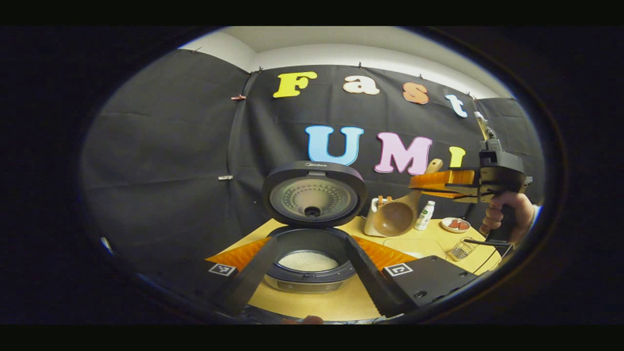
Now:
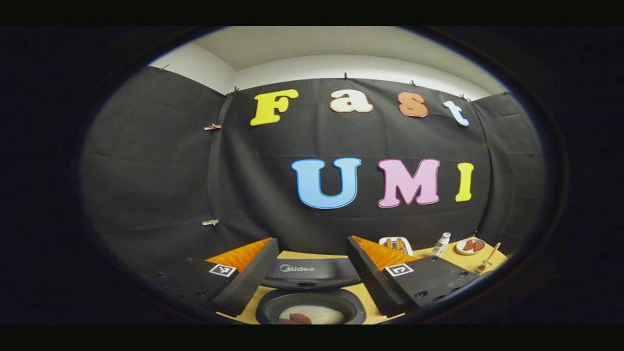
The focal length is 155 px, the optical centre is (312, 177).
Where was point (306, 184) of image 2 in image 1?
[316, 145]
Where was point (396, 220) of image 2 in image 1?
[389, 186]
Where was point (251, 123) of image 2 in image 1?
[274, 95]
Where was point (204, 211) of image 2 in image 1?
[221, 167]
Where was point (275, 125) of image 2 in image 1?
[295, 98]
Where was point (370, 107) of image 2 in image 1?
[377, 91]
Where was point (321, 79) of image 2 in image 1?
[337, 65]
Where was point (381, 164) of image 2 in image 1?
[380, 135]
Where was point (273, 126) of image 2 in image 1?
[293, 99]
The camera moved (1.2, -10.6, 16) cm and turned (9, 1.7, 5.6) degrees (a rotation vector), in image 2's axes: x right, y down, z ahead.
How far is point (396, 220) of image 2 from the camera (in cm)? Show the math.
Same point in image 1: (389, 186)
Lens distortion: too large to triangulate
Depth by eye ≈ 70.6 cm
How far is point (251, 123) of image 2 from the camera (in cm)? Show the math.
Same point in image 1: (274, 95)
Lens distortion: too large to triangulate
Depth by eye ≈ 82.6 cm
